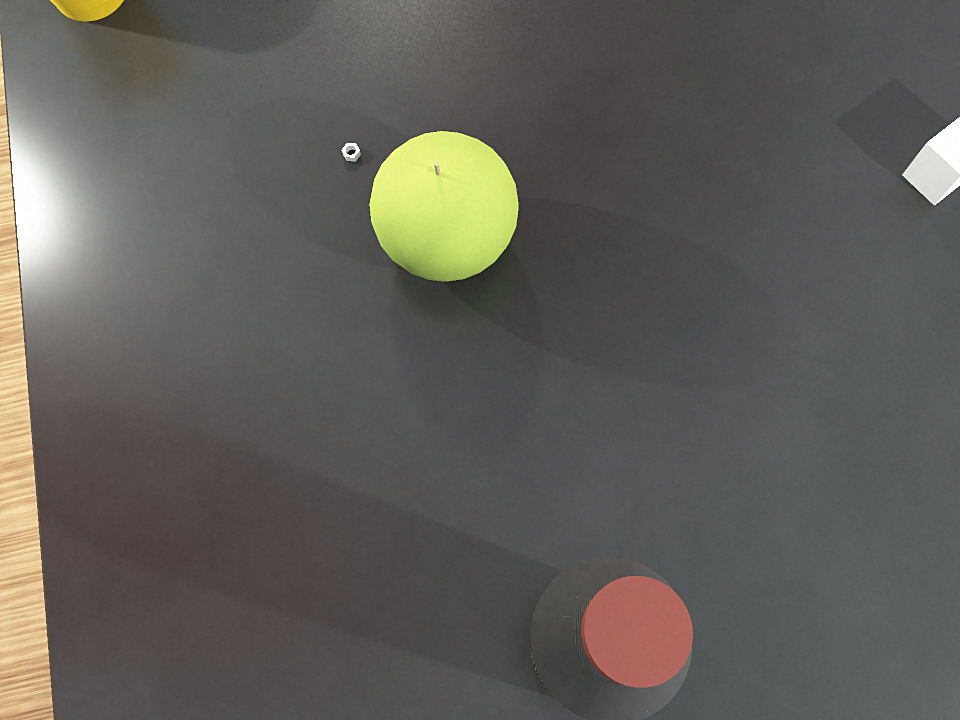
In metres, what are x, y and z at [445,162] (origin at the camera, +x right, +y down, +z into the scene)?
(-0.018, -0.102, 0.486)

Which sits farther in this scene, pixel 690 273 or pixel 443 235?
pixel 690 273

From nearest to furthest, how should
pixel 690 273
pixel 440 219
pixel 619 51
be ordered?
pixel 440 219 < pixel 690 273 < pixel 619 51

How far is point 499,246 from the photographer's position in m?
0.505

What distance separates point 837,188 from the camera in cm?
55.3

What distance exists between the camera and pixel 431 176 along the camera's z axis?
0.484 meters

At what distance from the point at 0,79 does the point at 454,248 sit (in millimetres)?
1418

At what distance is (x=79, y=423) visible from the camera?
532 millimetres

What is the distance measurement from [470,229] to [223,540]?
21.3cm

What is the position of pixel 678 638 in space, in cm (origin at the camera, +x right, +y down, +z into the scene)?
(5.5, 7.7, 26.1)

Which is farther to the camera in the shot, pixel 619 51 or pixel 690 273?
pixel 619 51

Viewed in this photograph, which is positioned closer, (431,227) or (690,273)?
(431,227)

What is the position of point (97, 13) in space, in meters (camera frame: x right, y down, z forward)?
(-0.248, -0.224, 0.610)

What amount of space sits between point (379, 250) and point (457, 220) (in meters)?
0.087

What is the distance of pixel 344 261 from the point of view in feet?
1.818

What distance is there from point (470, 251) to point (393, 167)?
0.060m

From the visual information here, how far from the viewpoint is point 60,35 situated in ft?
2.012

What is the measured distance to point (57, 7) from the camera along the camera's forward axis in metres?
0.610

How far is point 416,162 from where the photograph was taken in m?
0.489

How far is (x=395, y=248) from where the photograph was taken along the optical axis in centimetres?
50.1

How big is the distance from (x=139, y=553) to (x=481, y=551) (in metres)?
0.185

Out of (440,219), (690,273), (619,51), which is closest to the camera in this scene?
(440,219)

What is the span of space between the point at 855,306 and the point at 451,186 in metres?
0.238
